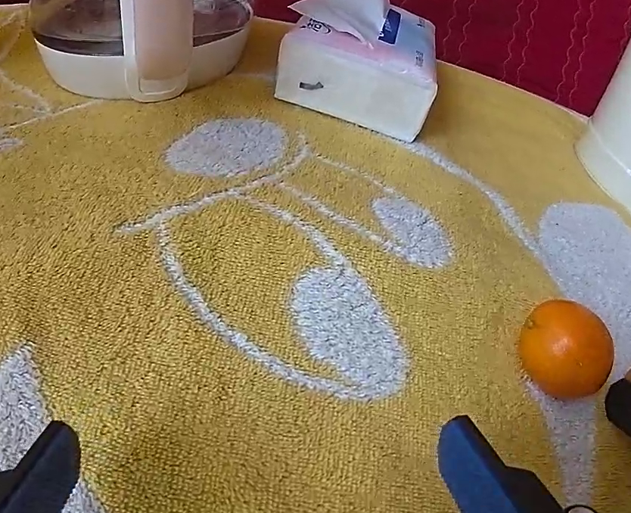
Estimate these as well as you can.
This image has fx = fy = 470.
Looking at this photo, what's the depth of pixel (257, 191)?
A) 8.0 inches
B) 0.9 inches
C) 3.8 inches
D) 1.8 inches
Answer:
A
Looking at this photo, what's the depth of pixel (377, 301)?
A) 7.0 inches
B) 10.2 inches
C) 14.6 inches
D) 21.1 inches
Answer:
A
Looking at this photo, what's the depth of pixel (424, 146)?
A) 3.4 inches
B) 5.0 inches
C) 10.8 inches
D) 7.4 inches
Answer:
C
